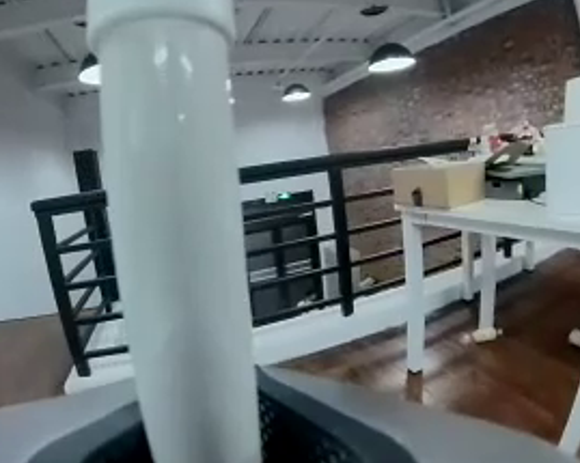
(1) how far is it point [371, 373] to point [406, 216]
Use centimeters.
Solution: Approx. 73 cm.
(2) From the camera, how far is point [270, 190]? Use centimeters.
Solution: Approx. 703 cm.
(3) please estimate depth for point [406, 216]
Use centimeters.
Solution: Approx. 127 cm.
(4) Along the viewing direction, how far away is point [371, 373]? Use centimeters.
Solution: Approx. 144 cm.
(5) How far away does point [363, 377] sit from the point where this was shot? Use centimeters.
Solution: Approx. 142 cm.
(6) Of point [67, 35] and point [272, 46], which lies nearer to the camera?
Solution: Point [67, 35].
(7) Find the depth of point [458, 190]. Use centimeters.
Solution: Approx. 103 cm.
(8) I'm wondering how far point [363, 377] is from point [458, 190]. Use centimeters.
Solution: Approx. 90 cm.
